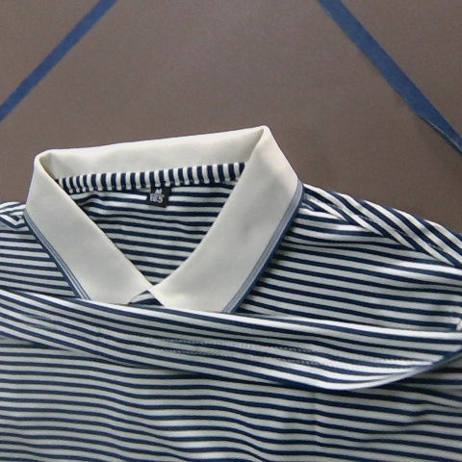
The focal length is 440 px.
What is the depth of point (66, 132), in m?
0.310
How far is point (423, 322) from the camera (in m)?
0.246
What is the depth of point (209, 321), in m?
0.270
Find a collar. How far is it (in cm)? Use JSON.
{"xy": [218, 274], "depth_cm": 27.9}
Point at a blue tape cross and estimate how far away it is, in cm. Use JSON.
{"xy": [429, 113], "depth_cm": 24.8}
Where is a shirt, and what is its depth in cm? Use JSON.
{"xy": [179, 302], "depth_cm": 28.1}
